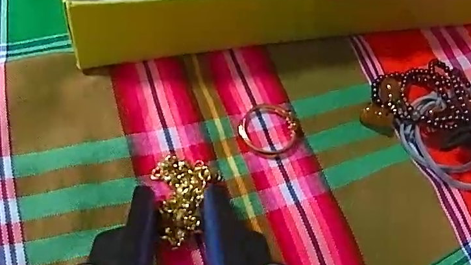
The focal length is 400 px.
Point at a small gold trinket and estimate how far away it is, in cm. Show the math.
Position in the image: (188, 180)
Edges: (163, 239), (187, 162)
Size in pixels = √((187 − 163)² + (239 − 162)²) = 81 px
Physical size ≈ 2.7 cm
Depth = focal length × physical size ÷ size in pixels = 400 × 2.7 ÷ 81 = 13.3 cm
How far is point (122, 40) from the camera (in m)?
0.146
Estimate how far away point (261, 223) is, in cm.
12.8
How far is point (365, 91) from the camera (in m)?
0.160
